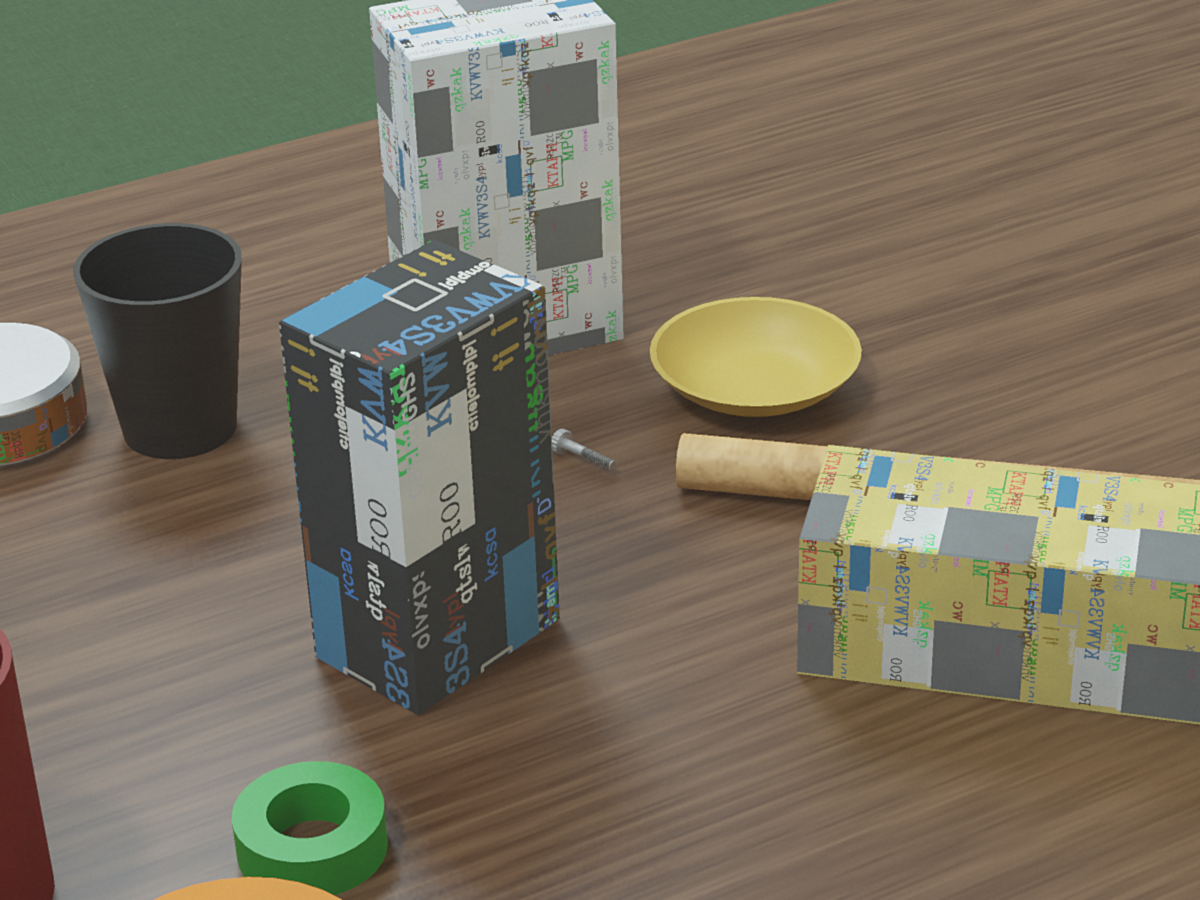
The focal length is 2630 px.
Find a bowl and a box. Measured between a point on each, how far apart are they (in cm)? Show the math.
Bowl: at (755, 355), depth ≈ 129.8 cm
Box: at (507, 146), depth ≈ 124.0 cm
Offset across the image ≈ 15.4 cm
Depth offset = 129.8 − 124.0 = 5.8 cm
Total distance = √(offset across the image² + depth offset²) = √(15.4² + 5.8²) = 16.5 cm
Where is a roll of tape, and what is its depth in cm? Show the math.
Pixel: (311, 801)
Opposite edges: (233, 807), (386, 840)
Apparent size = √((386 − 233)² + (840 − 807)²) = 157 px
Actual size ≈ 6.0 cm
Distance from the camera = focal length × actual size / apparent size = 2630 × 6.0 / 157 = 100.5 cm
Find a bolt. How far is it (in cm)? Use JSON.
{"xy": [567, 444], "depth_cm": 122.8}
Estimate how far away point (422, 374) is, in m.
0.998
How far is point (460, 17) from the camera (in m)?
1.236
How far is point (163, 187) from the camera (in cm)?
147.5
